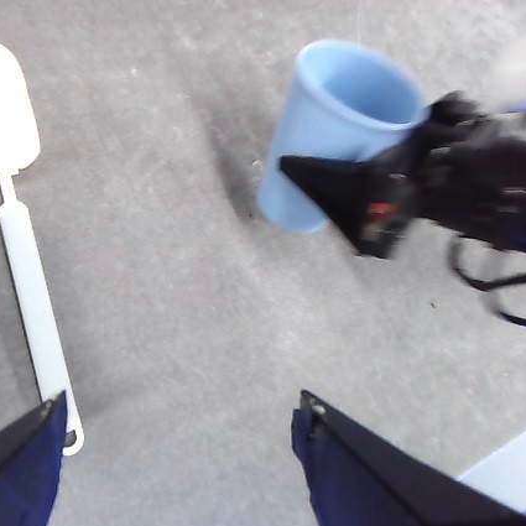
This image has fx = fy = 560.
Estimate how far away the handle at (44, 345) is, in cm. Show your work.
True size: about 16.7 cm
Edges: (9, 201), (71, 454)
Size in the image = sqrt((71 - 9)^2 + (454 - 201)^2) = 260 px
Depth = focal length * true size / size in the image = 560 * 16.7 / 260 = 36.0 cm
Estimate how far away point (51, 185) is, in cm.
41.8
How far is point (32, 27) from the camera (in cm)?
47.7
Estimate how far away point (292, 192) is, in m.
0.393
